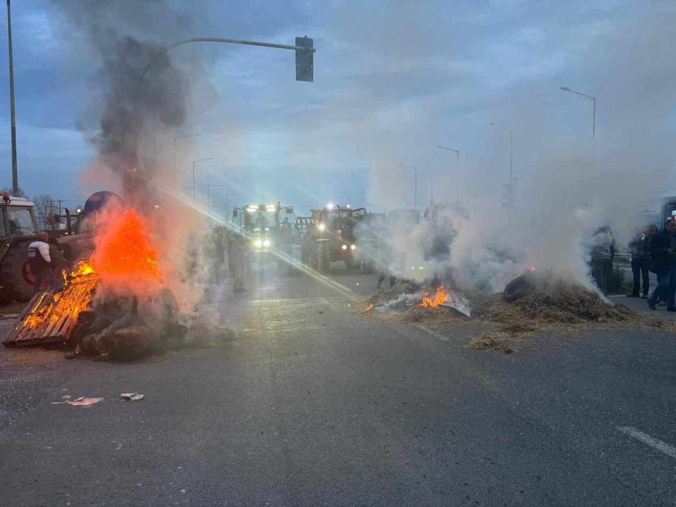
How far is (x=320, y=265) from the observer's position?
2183 cm

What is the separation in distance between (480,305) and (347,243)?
1145 centimetres

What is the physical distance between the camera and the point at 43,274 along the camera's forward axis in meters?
10.5

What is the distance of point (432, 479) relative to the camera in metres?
3.86

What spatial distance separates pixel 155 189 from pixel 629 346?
34.5 ft

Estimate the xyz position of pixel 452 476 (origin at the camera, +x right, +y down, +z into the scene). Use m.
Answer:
(0.82, 1.60, 3.90)

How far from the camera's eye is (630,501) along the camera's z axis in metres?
3.52

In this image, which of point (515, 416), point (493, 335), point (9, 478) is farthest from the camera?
point (493, 335)

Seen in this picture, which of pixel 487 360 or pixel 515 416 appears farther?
pixel 487 360

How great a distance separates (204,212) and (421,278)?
7.49m

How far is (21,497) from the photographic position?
12.0ft

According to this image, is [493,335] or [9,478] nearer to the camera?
[9,478]

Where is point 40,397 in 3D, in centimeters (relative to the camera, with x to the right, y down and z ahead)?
(-323, 157, 591)

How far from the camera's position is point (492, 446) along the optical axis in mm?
4418

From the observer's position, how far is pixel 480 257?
13.5m

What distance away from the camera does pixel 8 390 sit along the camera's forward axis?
6.20 meters

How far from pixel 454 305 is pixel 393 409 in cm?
570

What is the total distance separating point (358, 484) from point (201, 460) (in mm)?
1278

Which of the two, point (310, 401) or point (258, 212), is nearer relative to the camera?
point (310, 401)

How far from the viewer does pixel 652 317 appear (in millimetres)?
10109

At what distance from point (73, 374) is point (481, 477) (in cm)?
529

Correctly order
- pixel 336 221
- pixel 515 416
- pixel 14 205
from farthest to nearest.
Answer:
pixel 336 221
pixel 14 205
pixel 515 416

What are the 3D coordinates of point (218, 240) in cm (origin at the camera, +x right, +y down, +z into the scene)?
(-436, -46, 1984)
